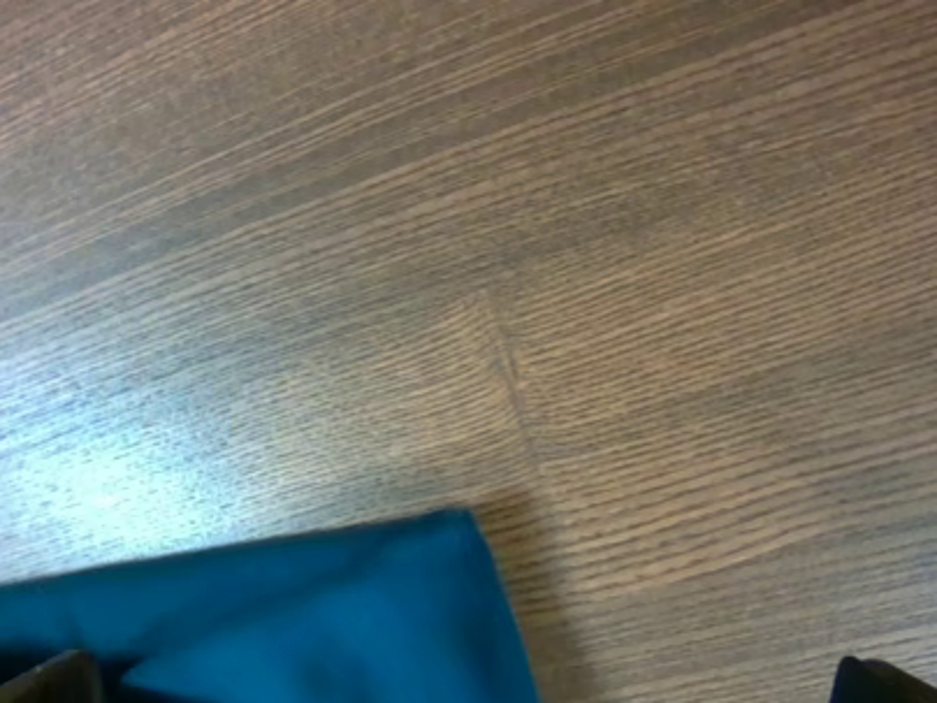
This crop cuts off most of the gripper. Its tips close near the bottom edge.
Please check if the fingers are aligned to the blue fabric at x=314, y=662 within 4 cm. True or false?
False.
How deep is the blue fabric relative to the fingertips, in the gripper's pointing direction?
About 10.6 cm.
